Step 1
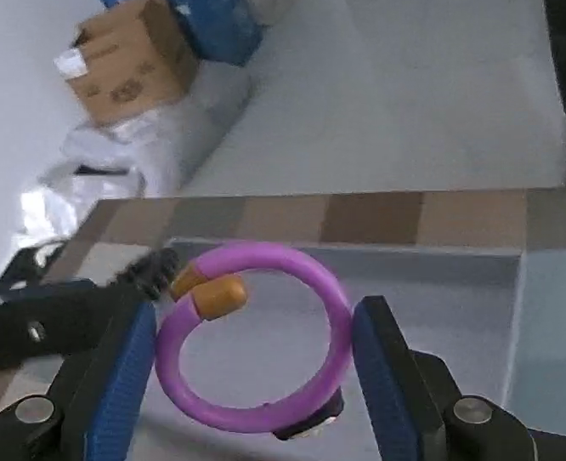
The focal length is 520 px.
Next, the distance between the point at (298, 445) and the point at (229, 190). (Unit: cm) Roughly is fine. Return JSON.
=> {"value_cm": 88}
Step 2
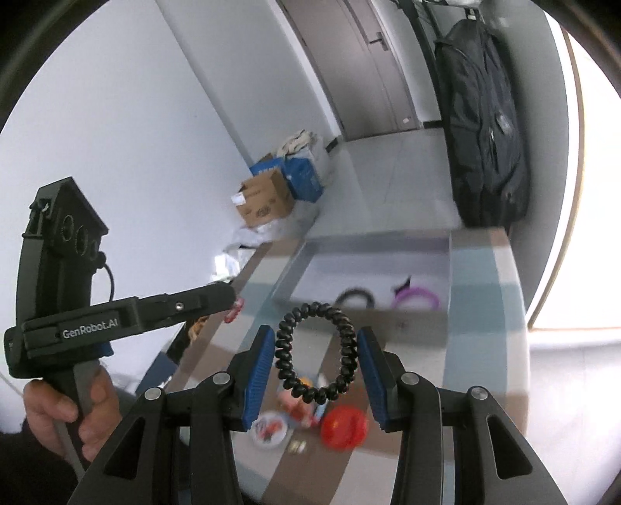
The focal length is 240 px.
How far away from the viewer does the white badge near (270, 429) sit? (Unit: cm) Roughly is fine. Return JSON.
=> {"value_cm": 20}
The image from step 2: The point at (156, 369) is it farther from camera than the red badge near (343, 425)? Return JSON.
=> {"value": true}
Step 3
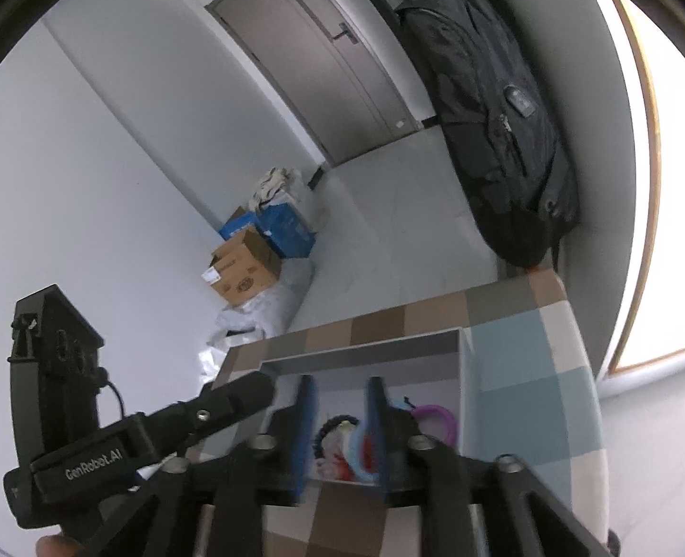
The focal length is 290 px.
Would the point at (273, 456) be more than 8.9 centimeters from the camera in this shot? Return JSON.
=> {"value": false}
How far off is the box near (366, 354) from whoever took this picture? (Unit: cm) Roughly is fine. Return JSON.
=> {"value_cm": 21}
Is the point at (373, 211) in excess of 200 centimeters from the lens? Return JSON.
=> {"value": false}
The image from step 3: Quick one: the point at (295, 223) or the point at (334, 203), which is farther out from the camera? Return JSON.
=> {"value": "point at (334, 203)"}
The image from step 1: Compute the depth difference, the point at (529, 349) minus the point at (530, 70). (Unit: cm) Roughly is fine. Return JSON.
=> {"value_cm": -76}
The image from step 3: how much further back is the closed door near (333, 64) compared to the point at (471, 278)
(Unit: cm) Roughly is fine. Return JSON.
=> {"value_cm": 100}
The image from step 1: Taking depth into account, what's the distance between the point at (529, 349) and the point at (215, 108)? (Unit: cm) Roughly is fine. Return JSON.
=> {"value_cm": 106}
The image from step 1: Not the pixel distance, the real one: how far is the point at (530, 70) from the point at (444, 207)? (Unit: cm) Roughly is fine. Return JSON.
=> {"value_cm": 87}
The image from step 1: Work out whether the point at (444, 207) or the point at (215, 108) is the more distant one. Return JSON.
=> {"value": "point at (215, 108)"}
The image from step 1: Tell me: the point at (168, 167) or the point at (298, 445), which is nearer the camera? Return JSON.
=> {"value": "point at (298, 445)"}
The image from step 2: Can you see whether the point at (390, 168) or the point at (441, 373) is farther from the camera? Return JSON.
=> {"value": "point at (390, 168)"}
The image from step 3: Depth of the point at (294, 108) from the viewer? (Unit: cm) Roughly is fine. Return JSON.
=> {"value_cm": 214}
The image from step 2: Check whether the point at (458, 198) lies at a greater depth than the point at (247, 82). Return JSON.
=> {"value": false}
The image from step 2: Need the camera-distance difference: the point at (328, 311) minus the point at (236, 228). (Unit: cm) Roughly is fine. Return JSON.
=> {"value_cm": -116}
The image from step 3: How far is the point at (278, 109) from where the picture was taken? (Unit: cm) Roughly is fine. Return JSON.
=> {"value_cm": 213}
